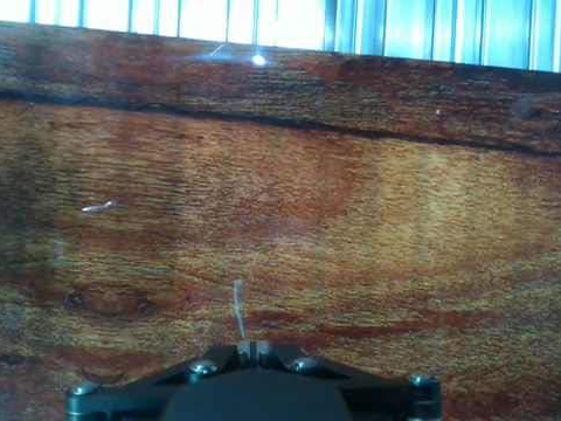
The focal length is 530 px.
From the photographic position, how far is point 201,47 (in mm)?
420

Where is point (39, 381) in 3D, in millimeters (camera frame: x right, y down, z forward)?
(-192, 136, 418)

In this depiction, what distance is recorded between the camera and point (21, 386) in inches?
16.45

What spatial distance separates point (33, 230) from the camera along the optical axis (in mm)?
417

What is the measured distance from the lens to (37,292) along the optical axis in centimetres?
41.8

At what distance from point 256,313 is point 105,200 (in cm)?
15.1

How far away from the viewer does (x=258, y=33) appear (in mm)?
422

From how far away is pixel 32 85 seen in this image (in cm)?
41.6

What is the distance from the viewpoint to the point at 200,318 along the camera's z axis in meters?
0.422

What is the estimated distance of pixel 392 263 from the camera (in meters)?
0.427

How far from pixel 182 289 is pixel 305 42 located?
0.724 ft

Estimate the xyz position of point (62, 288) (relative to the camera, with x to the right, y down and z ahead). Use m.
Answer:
(-0.174, 0.062, 0.418)

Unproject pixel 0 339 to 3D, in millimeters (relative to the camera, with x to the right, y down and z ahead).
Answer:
(-223, 103, 417)

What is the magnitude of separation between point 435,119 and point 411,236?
9.5 centimetres

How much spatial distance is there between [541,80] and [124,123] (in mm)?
335

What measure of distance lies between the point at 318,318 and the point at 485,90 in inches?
8.89

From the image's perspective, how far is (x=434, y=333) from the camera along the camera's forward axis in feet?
1.407

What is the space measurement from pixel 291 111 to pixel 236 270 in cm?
13.5
